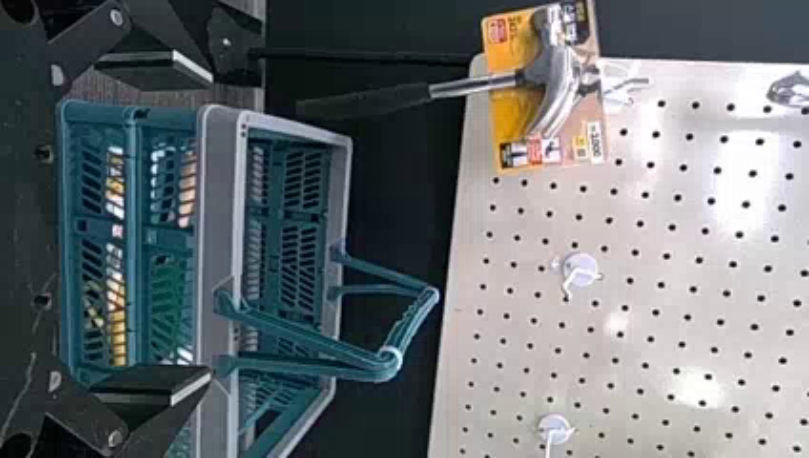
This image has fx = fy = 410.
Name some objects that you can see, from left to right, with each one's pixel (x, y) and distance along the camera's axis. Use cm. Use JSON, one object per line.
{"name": "white pegboard hook", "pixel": [554, 430], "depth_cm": 44.9}
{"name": "claw hammer", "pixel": [558, 69], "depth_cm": 32.5}
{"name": "white pegboard hook", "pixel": [579, 270], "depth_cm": 42.0}
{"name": "white pegboard", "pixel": [653, 298], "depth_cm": 41.2}

